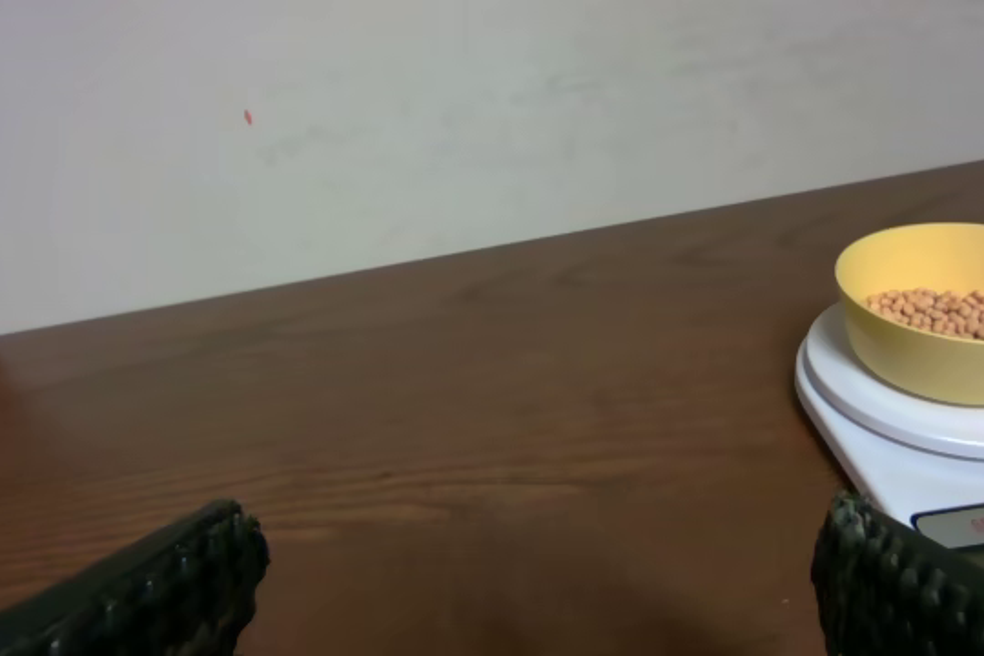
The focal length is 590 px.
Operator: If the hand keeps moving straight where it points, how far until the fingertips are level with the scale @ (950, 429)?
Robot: 0.15 m.
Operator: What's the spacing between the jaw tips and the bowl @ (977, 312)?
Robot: 0.33 m.
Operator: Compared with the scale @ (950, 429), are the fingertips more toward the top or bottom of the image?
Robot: Bottom.
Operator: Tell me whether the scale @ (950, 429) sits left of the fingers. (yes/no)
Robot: No.
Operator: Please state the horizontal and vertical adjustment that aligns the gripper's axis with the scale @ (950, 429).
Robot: Right 0.19 m, down 0.09 m.
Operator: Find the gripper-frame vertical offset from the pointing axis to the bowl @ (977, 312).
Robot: Down 0.06 m.
